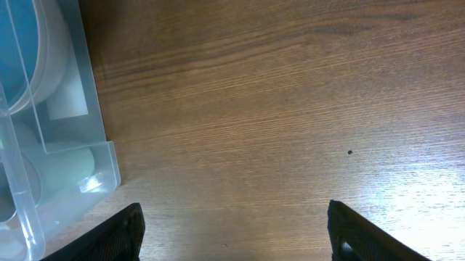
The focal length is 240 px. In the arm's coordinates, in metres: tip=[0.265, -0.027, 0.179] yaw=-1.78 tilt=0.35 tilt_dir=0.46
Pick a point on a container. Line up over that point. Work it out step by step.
Container: at (60, 172)
Spot straight below the gripper: (267, 135)
Gap right in the picture ≈ -0.227 m
Gap up in the picture ≈ -0.042 m
Picture right, in the arm's axes = (cos(yaw), sin(yaw)) = (cos(-1.78), sin(-1.78)) = (-0.208, -0.978)
Picture up, in the arm's axes = (-sin(yaw), cos(yaw)) = (0.978, -0.208)
Move = gap right * picture right + gap up * picture up = -0.227 * (-0.208, -0.978) + (-0.042) * (0.978, -0.208) = (0.006, 0.231) m
New position = tip + move = (0.265, -0.027) + (0.006, 0.231) = (0.271, 0.204) m
Length of the move = sqrt(0.006^2 + 0.231^2) = 0.231 m
Lined up to begin with (within 0.02 m)? 0.231 >= 0.02, so no
